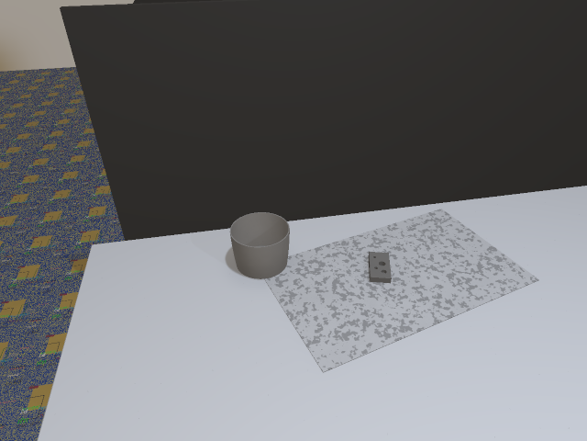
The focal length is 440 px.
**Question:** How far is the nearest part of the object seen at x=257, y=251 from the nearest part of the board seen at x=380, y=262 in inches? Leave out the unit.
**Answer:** 6

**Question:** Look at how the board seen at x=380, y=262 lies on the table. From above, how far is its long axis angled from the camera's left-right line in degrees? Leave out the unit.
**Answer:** 84

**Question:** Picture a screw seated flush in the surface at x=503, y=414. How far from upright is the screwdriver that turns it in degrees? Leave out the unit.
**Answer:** 0

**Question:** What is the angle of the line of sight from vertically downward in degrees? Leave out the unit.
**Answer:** 55

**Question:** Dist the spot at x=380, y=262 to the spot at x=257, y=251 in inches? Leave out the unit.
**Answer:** 10

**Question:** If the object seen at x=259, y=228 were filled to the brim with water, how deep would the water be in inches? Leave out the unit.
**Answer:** 3

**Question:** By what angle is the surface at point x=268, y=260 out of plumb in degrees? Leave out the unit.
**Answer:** 4

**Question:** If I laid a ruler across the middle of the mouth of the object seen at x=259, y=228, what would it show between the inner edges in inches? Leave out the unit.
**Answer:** 4

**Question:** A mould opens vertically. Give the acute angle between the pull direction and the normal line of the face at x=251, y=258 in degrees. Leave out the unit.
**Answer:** 87

